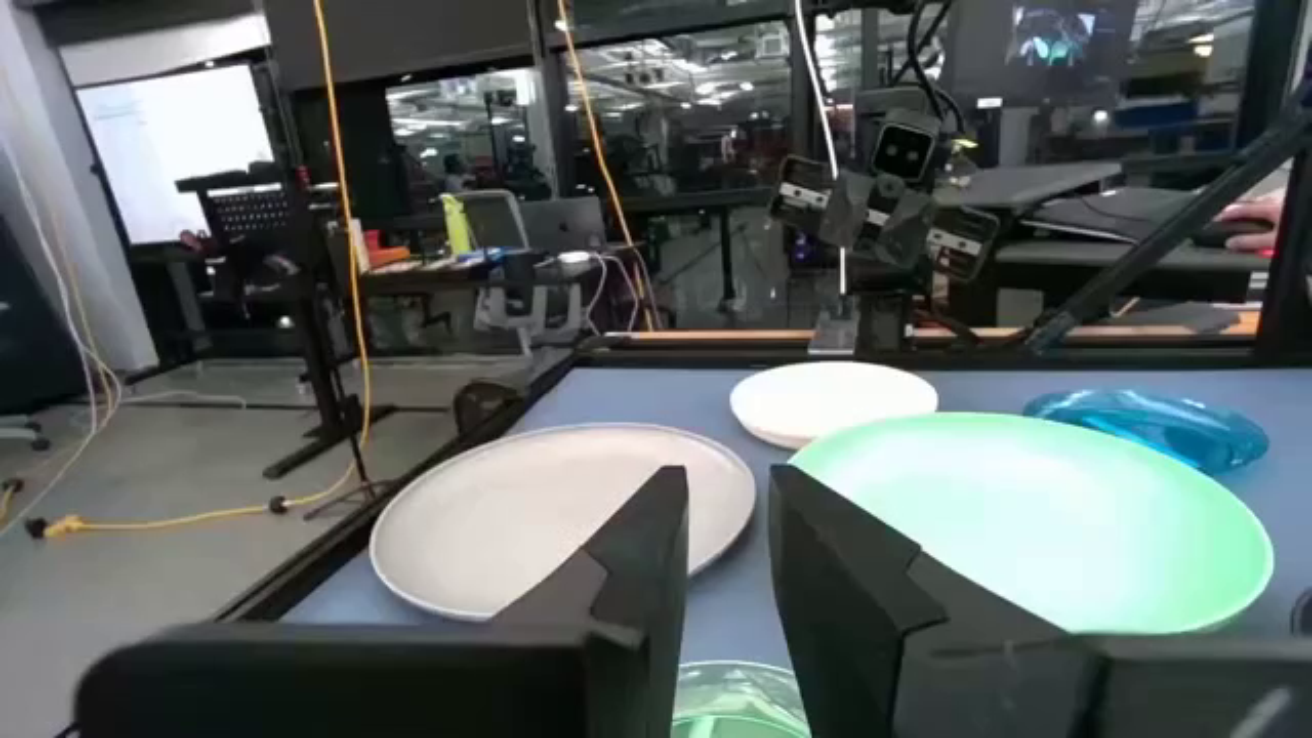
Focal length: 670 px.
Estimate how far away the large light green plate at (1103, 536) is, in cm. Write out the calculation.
Real size ≈ 23.3 cm
Edges: (875, 422), (1245, 607)
Size in the image = sqrt((1245 - 875)^2 + (607 - 422)^2) = 414 px
Distance = focal length * real size / size in the image = 670 * 23.3 / 414 = 37.7 cm
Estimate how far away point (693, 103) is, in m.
3.391
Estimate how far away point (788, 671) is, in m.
0.319
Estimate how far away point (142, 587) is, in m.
2.110
